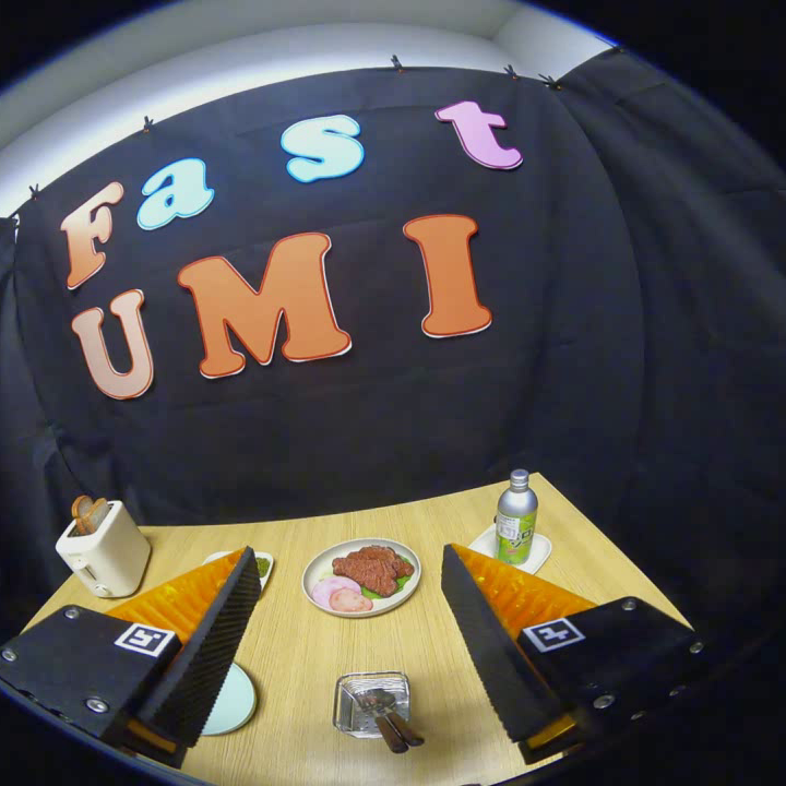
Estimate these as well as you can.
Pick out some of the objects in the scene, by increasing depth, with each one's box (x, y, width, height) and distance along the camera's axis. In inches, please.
- green aluminum bottle: [495, 469, 43, 96]; 17.1 in
- pink sliced food: [330, 587, 43, 25]; 18.9 in
- white toaster: [56, 500, 95, 98]; 19.7 in
- white coaster: [469, 524, 83, 50]; 21.5 in
- blue letter: [138, 158, 76, 72]; 25.5 in
- orange letter: [60, 182, 64, 108]; 26.3 in
- orange letter: [178, 233, 174, 146]; 28.4 in
- orange letter: [403, 215, 89, 123]; 28.6 in
- orange letter: [71, 289, 82, 111]; 30.3 in

